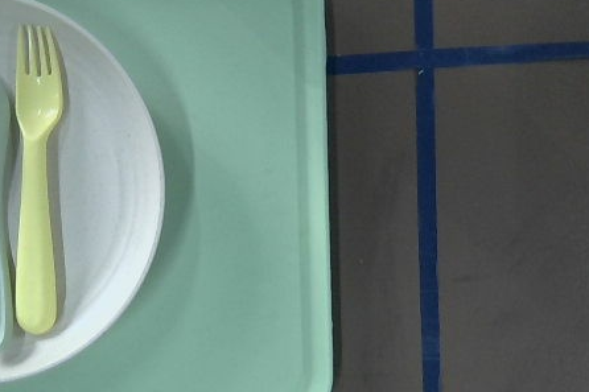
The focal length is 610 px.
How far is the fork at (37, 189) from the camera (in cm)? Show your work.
Actual size ≈ 16.1 cm
Opposite edges: (33, 333), (43, 28)
Size in pixels = √((43 − 33)² + (333 − 28)²) = 305 px
Depth = focal length × actual size / size in pixels = 610 × 16.1 / 305 = 32.2 cm
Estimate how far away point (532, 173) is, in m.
0.330
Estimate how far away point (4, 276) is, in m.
0.334
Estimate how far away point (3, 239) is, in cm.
33.5
